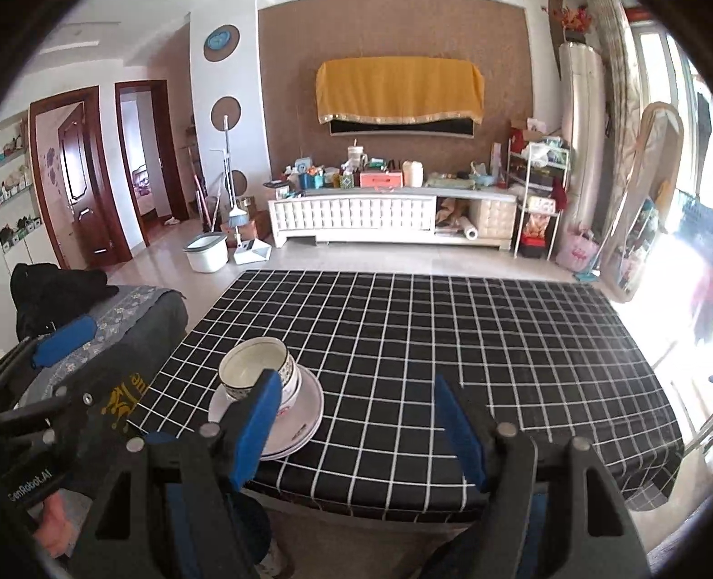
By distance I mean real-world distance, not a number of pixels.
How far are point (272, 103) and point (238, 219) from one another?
0.945 m

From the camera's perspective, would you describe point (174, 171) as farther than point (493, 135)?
Yes

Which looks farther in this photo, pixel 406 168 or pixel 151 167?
pixel 151 167

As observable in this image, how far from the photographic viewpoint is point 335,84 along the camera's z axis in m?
1.508

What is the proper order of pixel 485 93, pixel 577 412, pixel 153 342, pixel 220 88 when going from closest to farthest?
pixel 577 412
pixel 153 342
pixel 485 93
pixel 220 88

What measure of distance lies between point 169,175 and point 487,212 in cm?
354.1

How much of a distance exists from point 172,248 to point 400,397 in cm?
269.1

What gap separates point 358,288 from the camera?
2.258ft

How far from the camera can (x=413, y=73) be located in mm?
1404

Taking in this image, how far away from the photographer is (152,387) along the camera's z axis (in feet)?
1.402

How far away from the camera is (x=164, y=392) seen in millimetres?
421

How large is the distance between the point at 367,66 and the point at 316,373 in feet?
6.237

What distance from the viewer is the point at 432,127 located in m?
1.600

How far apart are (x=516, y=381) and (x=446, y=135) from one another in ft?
5.718

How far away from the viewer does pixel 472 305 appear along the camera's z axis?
0.606m

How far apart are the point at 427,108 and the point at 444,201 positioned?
67.5 centimetres

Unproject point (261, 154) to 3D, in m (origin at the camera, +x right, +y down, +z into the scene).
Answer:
(-0.740, -1.060, 1.908)

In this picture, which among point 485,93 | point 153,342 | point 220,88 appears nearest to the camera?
point 153,342

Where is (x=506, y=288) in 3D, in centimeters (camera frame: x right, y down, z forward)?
(39.4, -0.6, 65.5)

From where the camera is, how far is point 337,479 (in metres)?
0.305

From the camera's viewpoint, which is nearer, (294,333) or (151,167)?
(294,333)

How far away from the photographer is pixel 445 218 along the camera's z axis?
1.846 meters

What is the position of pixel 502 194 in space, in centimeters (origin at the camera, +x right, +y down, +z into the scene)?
(93.9, -62.3, 155.1)
